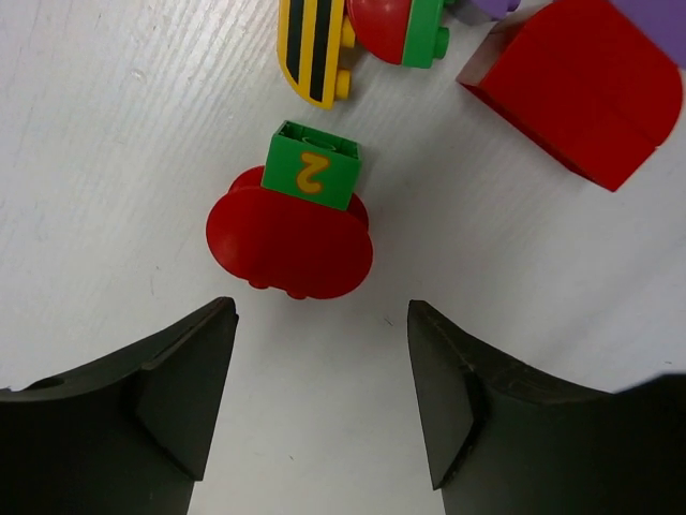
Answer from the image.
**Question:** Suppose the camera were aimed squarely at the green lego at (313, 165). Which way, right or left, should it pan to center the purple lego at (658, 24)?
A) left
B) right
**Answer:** B

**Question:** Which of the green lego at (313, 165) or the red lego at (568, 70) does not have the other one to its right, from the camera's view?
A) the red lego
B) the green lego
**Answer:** A

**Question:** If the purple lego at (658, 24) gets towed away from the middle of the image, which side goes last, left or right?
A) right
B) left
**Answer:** B

